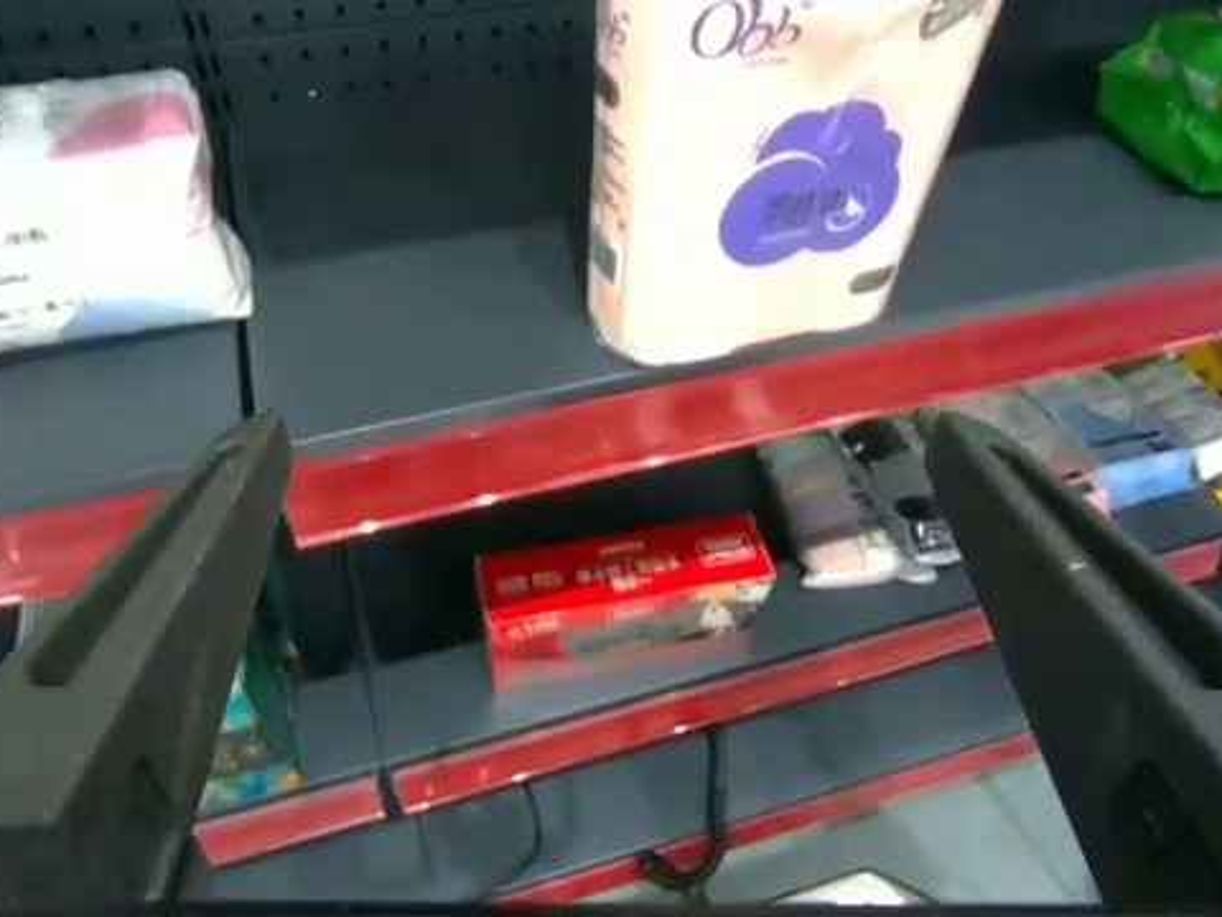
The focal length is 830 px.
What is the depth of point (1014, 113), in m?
0.558
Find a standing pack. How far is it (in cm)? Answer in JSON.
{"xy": [782, 166], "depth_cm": 33.7}
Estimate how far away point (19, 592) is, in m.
0.353
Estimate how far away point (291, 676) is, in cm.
71.9
